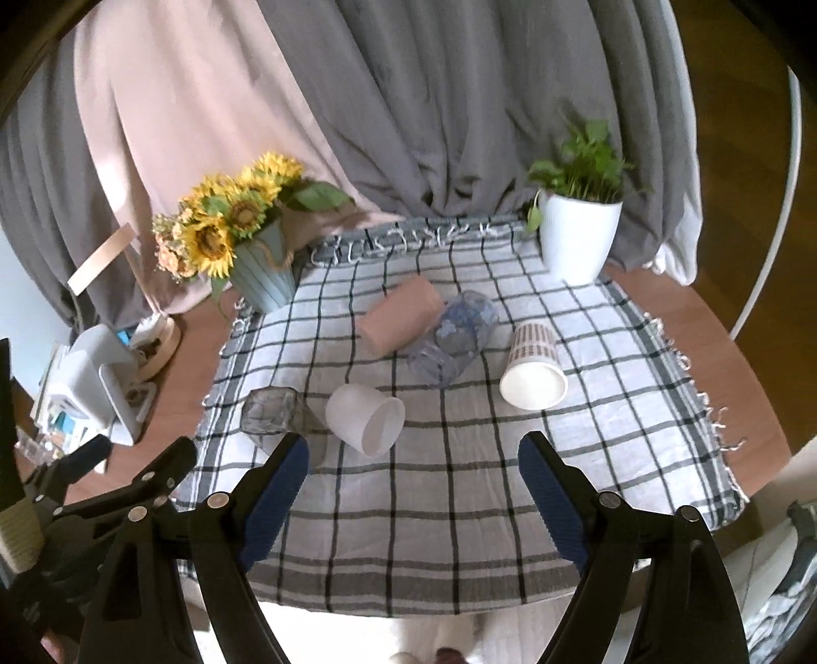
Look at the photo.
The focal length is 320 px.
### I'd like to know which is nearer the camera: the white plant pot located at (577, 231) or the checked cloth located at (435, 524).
checked cloth

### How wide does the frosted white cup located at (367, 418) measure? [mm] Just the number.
83

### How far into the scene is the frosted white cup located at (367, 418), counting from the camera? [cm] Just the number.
28.4

